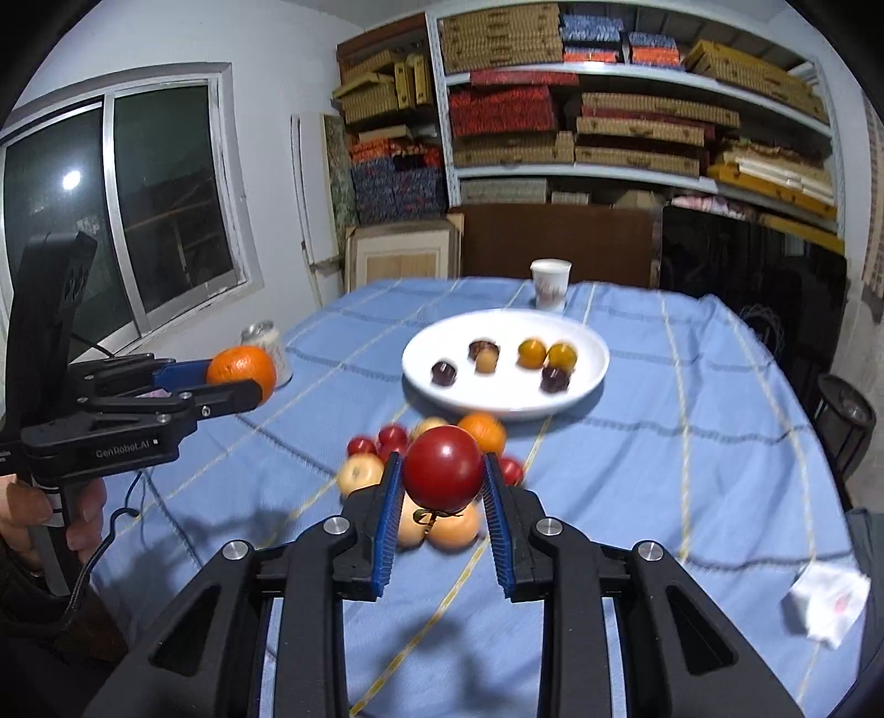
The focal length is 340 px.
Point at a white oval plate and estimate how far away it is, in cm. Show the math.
Position in the image: (511, 392)
Endpoints: (402, 360), (607, 368)
Size in pixels = sqrt((607 - 402)^2 + (368 - 360)^2) = 205 px
Physical size: about 24.7 cm
Distance = focal length * physical size / size in pixels = 340 * 24.7 / 205 = 41.0 cm
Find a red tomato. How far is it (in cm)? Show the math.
Position in the image: (443, 467)
Endpoints: (413, 500), (473, 439)
Size in pixels = sqrt((473 - 413)^2 + (500 - 439)^2) = 86 px
Physical size: about 2.9 cm
Distance = focal length * physical size / size in pixels = 340 * 2.9 / 86 = 11.5 cm
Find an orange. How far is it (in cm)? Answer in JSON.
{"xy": [237, 362], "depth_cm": 17.3}
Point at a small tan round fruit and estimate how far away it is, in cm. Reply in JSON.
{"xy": [363, 469], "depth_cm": 27.2}
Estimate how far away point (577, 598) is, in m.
0.053
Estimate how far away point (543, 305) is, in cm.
60.3
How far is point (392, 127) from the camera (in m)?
1.449
